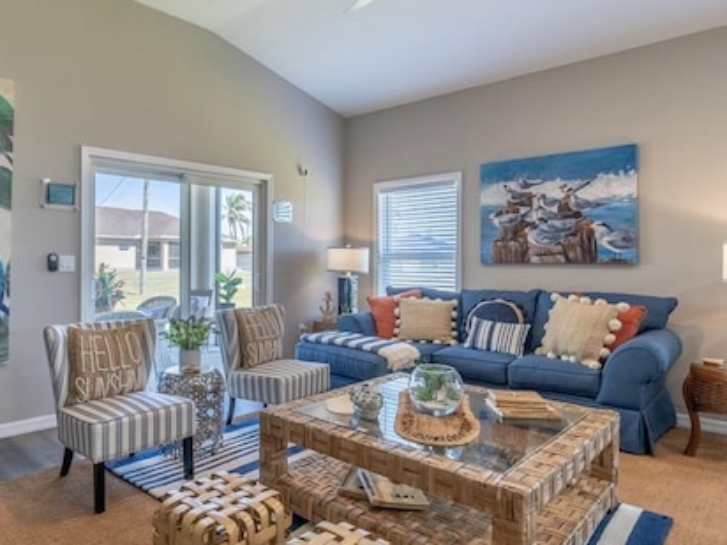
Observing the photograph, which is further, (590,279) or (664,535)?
(590,279)

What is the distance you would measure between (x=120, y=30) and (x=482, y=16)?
9.05 feet

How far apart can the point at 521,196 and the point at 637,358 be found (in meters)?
1.85

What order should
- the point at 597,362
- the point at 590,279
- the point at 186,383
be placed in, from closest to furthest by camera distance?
1. the point at 186,383
2. the point at 597,362
3. the point at 590,279

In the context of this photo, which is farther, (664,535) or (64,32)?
(64,32)

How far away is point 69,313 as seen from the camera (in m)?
3.50

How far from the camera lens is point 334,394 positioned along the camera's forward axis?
2.71m

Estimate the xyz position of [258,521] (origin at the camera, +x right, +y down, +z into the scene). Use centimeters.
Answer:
(-35, 81, 167)

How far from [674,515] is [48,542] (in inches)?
112

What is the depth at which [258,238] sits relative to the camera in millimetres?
4953

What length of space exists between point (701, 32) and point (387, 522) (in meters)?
4.07

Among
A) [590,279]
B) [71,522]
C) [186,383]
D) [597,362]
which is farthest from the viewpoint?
[590,279]

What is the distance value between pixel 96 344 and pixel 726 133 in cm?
444

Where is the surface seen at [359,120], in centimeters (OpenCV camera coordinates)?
(-8, -174, 584)

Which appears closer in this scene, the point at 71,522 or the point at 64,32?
the point at 71,522

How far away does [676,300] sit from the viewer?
4.03 meters

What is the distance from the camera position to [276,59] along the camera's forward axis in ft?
15.5

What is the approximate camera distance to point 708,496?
293 centimetres

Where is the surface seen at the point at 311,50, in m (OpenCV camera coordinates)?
(-0.48, -2.00, 4.51)

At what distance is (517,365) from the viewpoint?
3.83 metres

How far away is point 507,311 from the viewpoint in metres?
4.40

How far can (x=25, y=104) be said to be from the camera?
3.20 metres

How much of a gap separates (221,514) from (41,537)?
3.60 feet
